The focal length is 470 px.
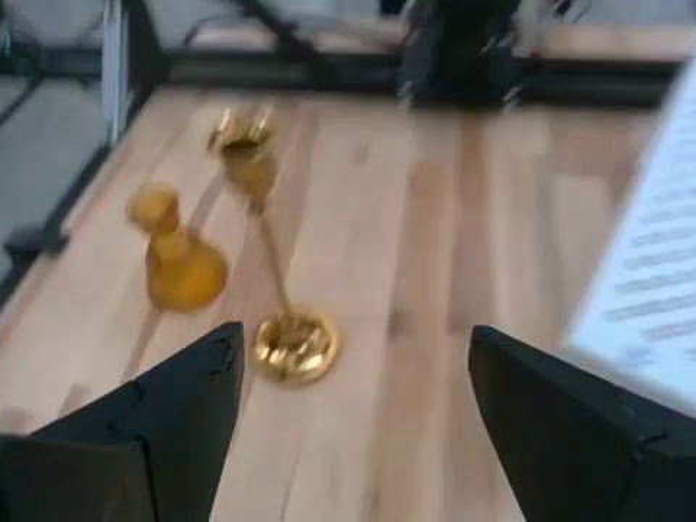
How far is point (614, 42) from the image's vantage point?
1.886 feet

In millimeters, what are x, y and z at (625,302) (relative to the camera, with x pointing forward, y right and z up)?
(205, 116, -17)

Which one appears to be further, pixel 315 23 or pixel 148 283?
pixel 315 23

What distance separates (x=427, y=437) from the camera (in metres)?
0.31

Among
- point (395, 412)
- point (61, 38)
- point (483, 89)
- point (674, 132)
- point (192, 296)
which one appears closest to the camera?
point (674, 132)

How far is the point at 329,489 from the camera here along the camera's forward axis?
29.0 centimetres

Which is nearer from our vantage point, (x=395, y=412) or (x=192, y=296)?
(x=395, y=412)

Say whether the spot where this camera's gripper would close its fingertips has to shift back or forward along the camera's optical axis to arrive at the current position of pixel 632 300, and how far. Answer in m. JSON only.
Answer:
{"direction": "forward", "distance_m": 0.096}

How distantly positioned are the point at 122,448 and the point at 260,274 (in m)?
0.34

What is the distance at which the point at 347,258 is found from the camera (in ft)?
1.30

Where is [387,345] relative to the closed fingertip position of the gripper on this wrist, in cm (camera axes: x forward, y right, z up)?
(23.9, 2.6, -4.3)

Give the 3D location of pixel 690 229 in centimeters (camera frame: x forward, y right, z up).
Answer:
(22.8, 15.8, 1.4)

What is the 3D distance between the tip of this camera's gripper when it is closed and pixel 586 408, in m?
0.05

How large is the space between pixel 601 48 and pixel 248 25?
440 mm

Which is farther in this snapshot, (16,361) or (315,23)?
(315,23)

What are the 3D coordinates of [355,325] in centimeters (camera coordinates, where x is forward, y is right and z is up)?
(36.0, 0.5, -4.9)

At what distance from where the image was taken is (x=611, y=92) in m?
0.50

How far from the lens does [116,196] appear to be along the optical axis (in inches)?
17.71

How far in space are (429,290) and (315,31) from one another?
419 millimetres

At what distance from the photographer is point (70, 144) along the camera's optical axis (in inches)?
67.23

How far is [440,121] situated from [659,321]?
0.35 metres

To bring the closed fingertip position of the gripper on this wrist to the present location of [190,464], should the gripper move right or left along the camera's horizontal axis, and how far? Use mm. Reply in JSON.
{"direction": "left", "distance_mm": 27}

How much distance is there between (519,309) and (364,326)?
0.387 ft

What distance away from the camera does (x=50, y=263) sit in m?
0.40

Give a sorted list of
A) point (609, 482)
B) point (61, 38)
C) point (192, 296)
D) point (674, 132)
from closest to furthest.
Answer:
point (609, 482) → point (674, 132) → point (192, 296) → point (61, 38)

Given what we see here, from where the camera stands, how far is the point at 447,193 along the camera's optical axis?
1.439 feet

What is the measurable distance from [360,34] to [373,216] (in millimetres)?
312
